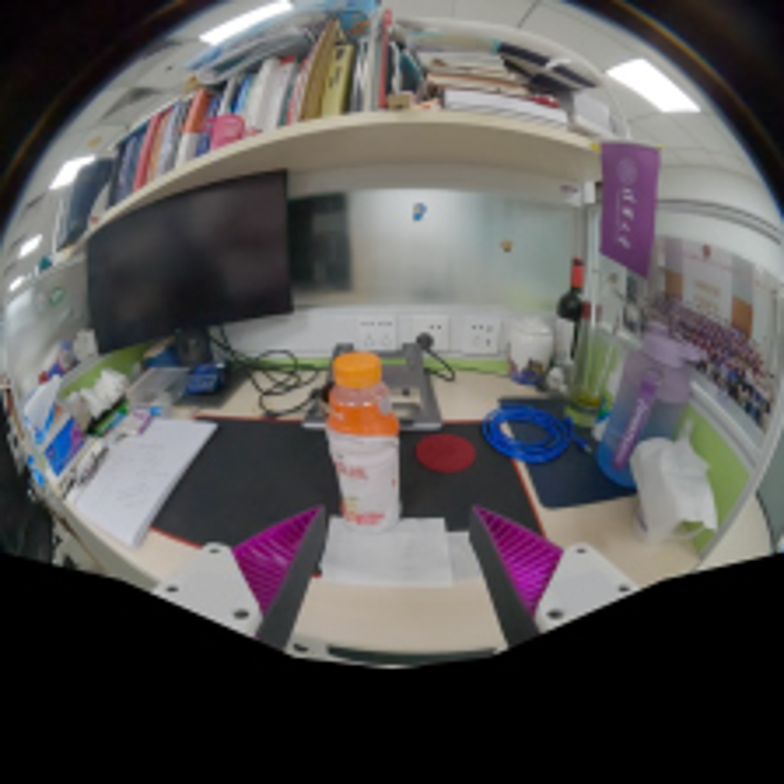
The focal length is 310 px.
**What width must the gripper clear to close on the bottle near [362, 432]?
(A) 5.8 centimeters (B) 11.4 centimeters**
A

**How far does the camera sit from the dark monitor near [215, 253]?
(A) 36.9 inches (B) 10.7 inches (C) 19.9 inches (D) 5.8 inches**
C

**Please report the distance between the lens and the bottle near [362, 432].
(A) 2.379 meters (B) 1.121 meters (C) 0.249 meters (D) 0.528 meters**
C

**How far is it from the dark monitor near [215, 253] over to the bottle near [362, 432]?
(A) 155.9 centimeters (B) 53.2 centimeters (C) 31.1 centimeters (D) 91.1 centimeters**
B

